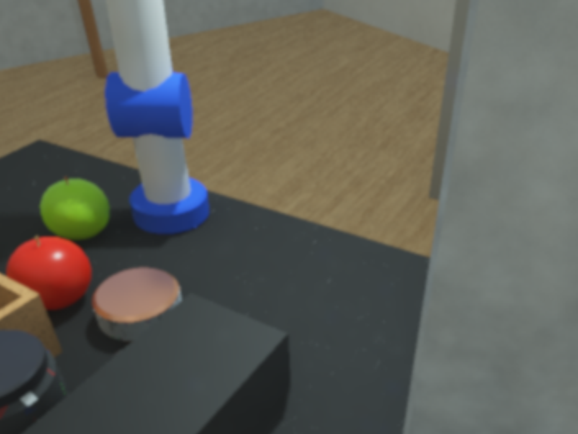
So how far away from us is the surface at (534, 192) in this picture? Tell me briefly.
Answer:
The surface at (534, 192) sits about 26.1cm away.
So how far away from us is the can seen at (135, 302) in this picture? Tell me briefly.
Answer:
The can seen at (135, 302) sits about 59.6cm away.
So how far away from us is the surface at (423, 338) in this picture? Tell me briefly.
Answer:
The surface at (423, 338) sits about 33.6cm away.
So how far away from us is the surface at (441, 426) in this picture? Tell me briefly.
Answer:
The surface at (441, 426) sits about 36.7cm away.
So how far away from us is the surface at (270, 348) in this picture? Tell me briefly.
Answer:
The surface at (270, 348) sits about 48.7cm away.
